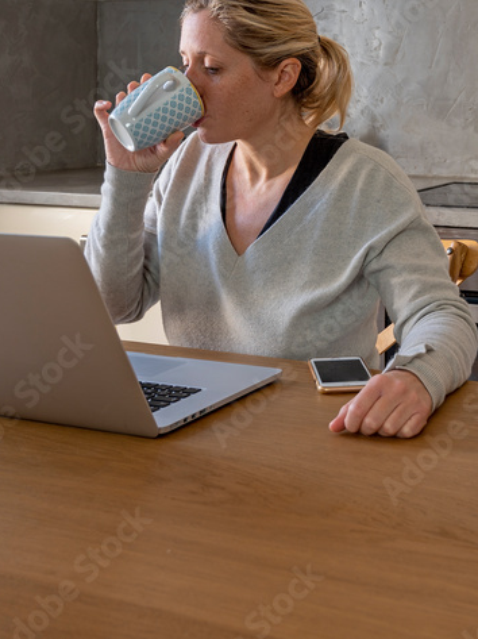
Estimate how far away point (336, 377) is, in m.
1.107
